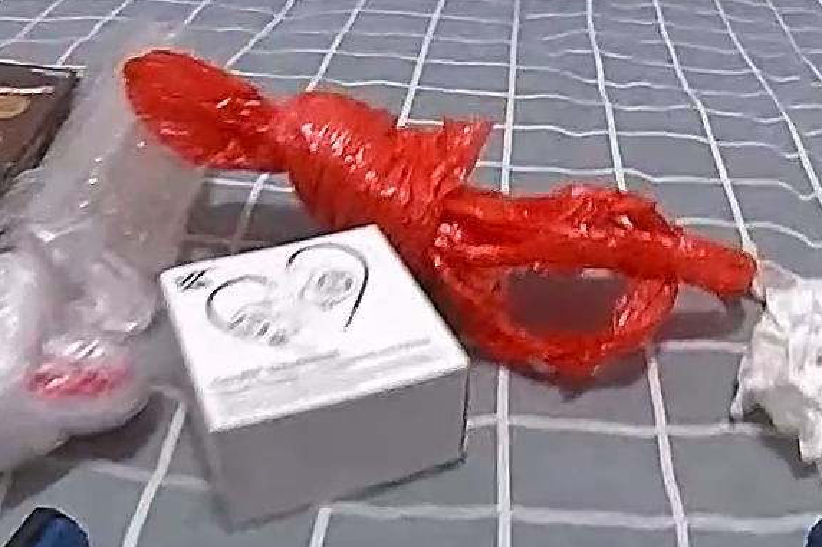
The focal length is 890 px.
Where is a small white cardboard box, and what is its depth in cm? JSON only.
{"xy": [316, 363], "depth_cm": 22.7}
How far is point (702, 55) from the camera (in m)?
0.526
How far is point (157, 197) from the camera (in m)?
0.290
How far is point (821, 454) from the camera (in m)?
0.245
